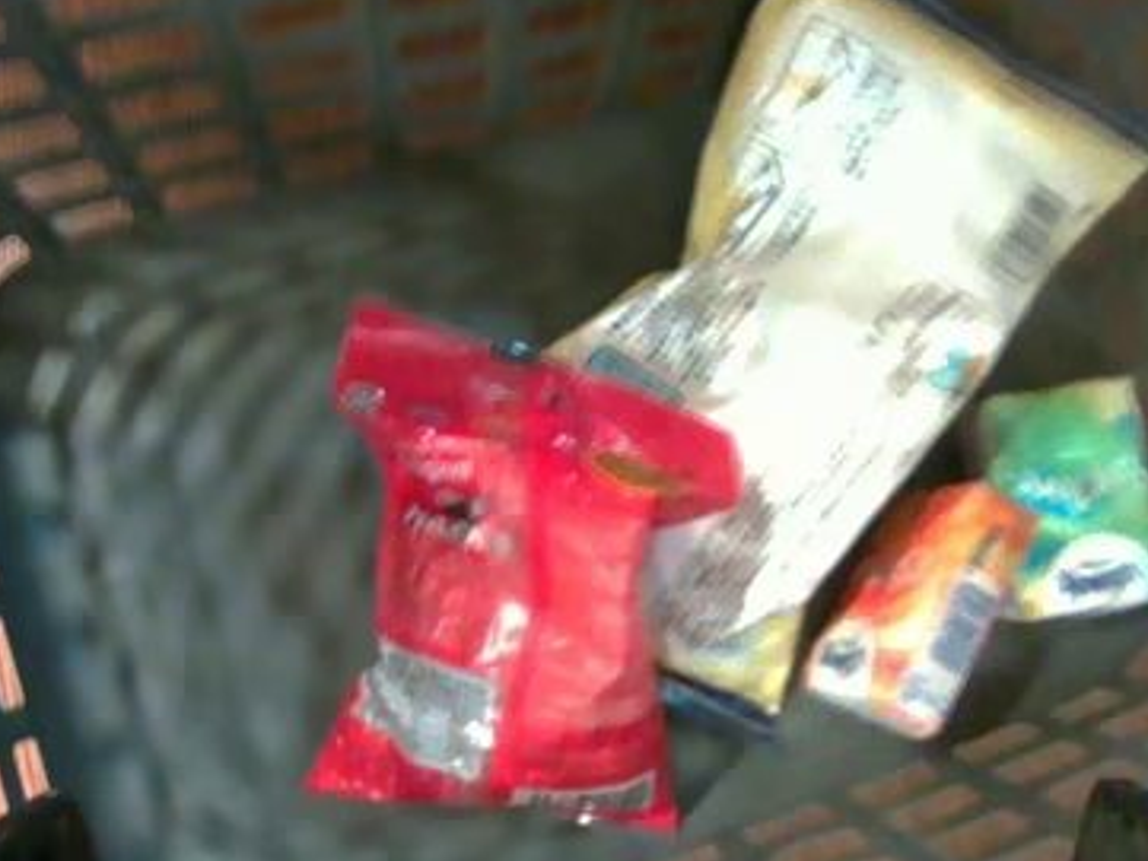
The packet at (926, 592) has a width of 4 centimeters.
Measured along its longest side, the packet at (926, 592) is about 8 centimeters.
